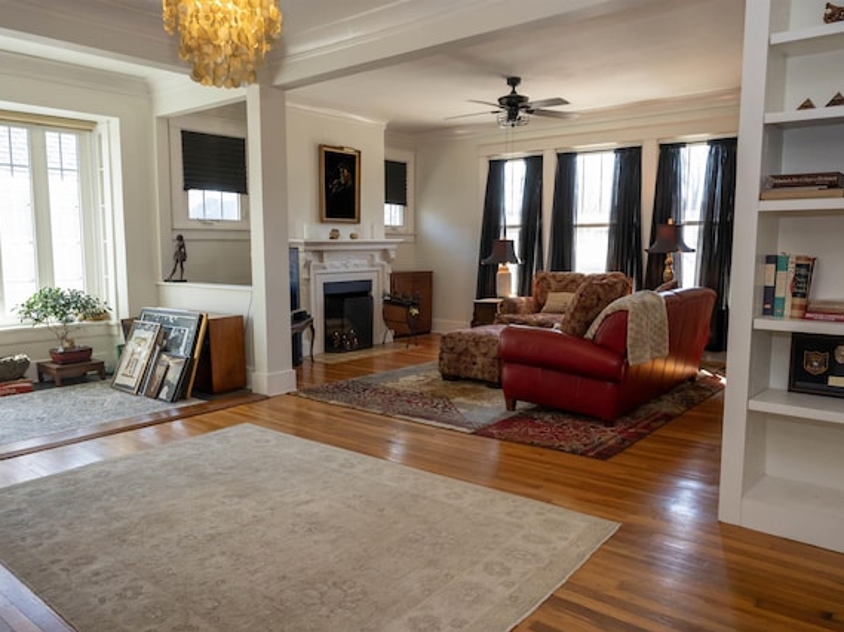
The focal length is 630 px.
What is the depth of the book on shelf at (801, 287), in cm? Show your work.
Edge pixels: (804, 255), (793, 318)
Actual size: about 27.6 cm
Apparent size = sqrt((804 - 793)^2 + (318 - 255)^2) = 64 px
Depth = focal length * actual size / apparent size = 630 * 27.6 / 64 = 271.7 cm
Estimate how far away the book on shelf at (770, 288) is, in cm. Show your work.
Edge pixels: (771, 254), (766, 315)
Actual size: about 27.0 cm
Apparent size = sqrt((771 - 766)^2 + (315 - 254)^2) = 61 px
Depth = focal length * actual size / apparent size = 630 * 27.0 / 61 = 278.9 cm
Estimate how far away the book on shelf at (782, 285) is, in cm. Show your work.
Edge pixels: (784, 254), (779, 317)
Actual size: about 27.6 cm
Apparent size = sqrt((784 - 779)^2 + (317 - 254)^2) = 63 px
Depth = focal length * actual size / apparent size = 630 * 27.6 / 63 = 276.0 cm
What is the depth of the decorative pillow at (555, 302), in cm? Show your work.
Edge pixels: (541, 312), (575, 293)
Actual size: about 42.2 cm
Apparent size = sqrt((575 - 541)^2 + (312 - 293)^2) = 39 px
Depth = focal length * actual size / apparent size = 630 * 42.2 / 39 = 681.7 cm
